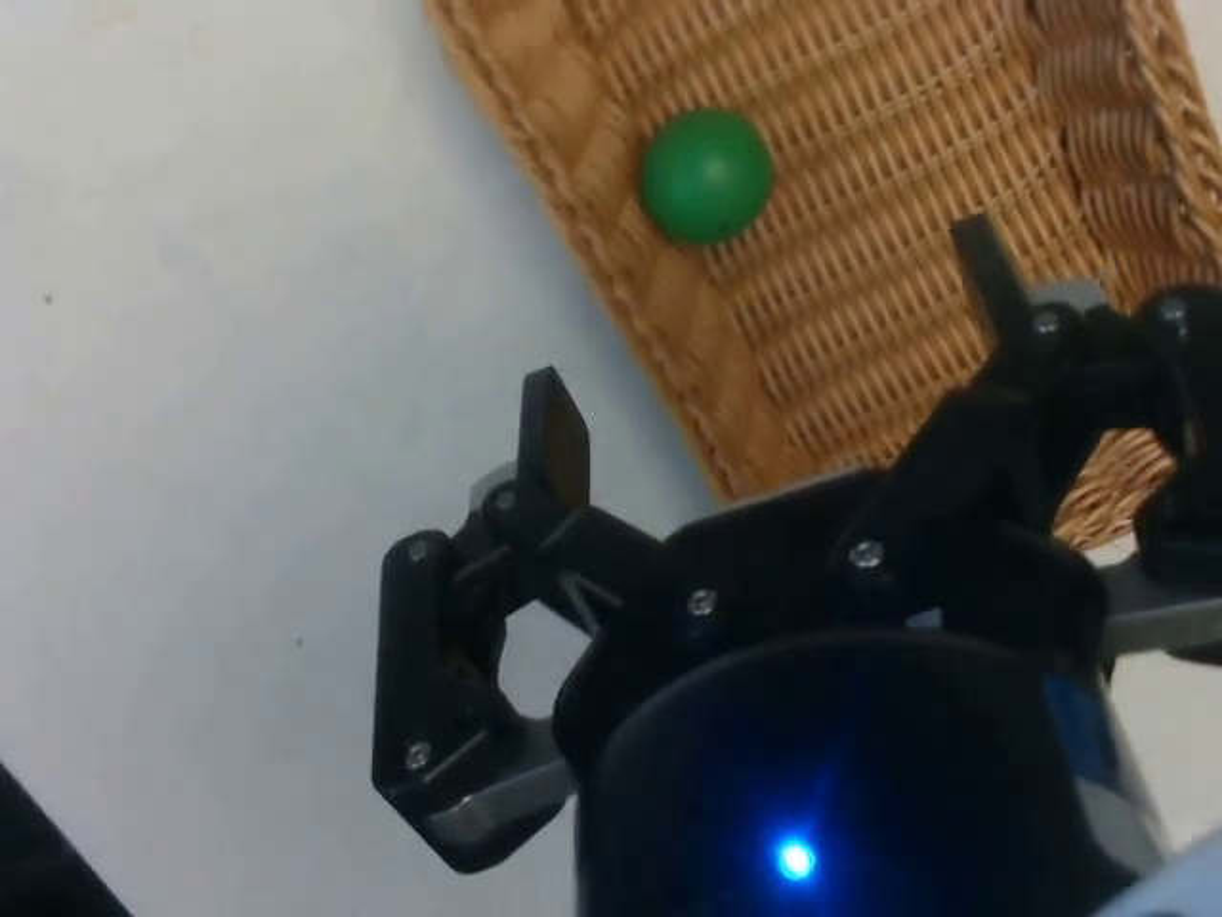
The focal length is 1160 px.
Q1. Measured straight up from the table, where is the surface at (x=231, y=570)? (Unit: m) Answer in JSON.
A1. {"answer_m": 0.000}

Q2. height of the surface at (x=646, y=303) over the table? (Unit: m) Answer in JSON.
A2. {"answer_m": 0.058}

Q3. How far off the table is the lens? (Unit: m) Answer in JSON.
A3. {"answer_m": 0.419}

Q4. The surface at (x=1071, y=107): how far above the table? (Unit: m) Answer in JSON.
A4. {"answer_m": 0.017}

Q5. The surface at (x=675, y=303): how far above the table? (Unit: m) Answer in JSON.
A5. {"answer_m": 0.040}

